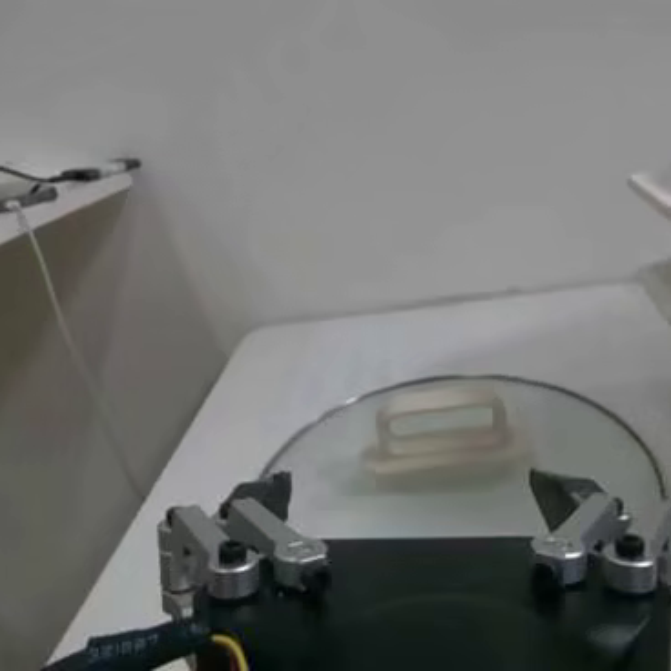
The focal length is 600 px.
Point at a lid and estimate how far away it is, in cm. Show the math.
Location: (409, 464)
Endpoints: (272, 459), (649, 453)
Span in the image = sqrt((649 - 272)**2 + (459 - 453)**2) = 377 px
Physical span ~ 28.3 cm
Distance from the camera = focal length * physical span / span in the image = 600 * 28.3 / 377 = 45.0 cm
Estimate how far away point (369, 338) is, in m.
0.669
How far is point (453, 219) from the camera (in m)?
0.696
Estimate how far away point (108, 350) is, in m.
0.796
